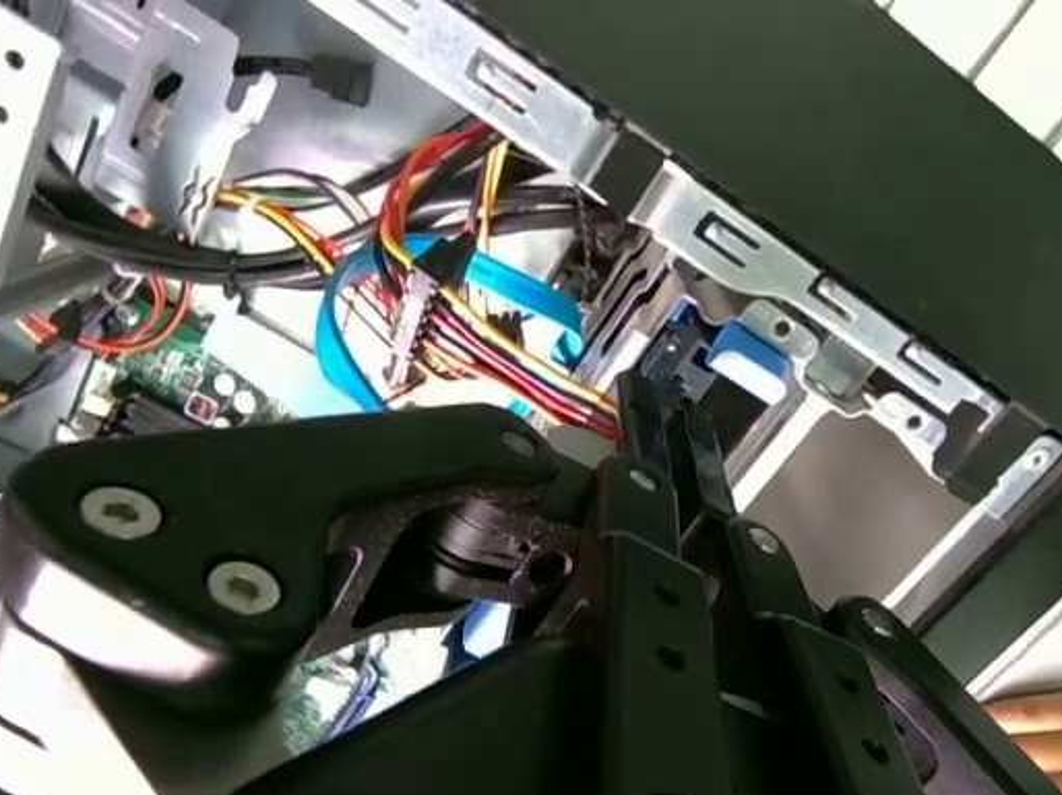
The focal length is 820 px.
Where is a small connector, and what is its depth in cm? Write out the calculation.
Location: (341, 77)
Edges: (311, 72), (373, 87)
Apparent size = sqrt((373 - 311)^2 + (87 - 72)^2) = 64 px
Real size ≈ 2.1 cm
Depth = focal length * real size / apparent size = 820 * 2.1 / 64 = 26.9 cm
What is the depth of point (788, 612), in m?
0.11
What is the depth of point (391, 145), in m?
0.29
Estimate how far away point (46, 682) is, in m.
0.07
